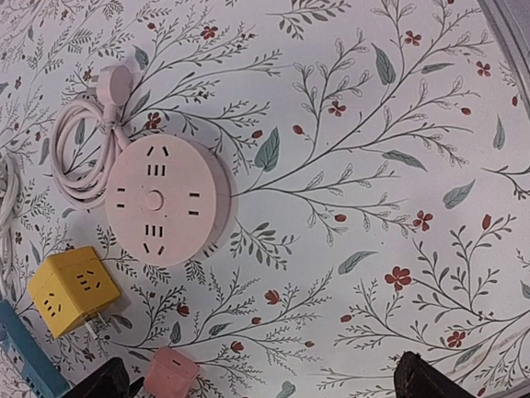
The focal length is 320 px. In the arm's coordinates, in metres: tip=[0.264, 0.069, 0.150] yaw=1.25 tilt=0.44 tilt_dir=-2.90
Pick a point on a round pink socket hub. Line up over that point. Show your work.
Round pink socket hub: pixel (167, 199)
Where the gripper would land: (306, 272)
Gap right in the picture ≈ -0.097 m
Gap up in the picture ≈ 0.057 m
Picture right, in the arm's axes = (cos(yaw), sin(yaw)) = (cos(1.25), sin(1.25)) = (0.315, 0.949)
Picture up, in the arm's axes = (-sin(yaw), cos(yaw)) = (-0.949, 0.315)
Move = gap right · picture right + gap up · picture up = -0.097 · (0.315, 0.949) + 0.057 · (-0.949, 0.315) = (-0.085, -0.074) m
Goal = tip + move = (0.264, 0.069) + (-0.085, -0.074) = (0.179, -0.005) m
Length of the move = √((-0.085)² + (-0.074)²) = 0.113 m
Already lined up (within 0.02 m)? 0.113 ≥ 0.02, so no
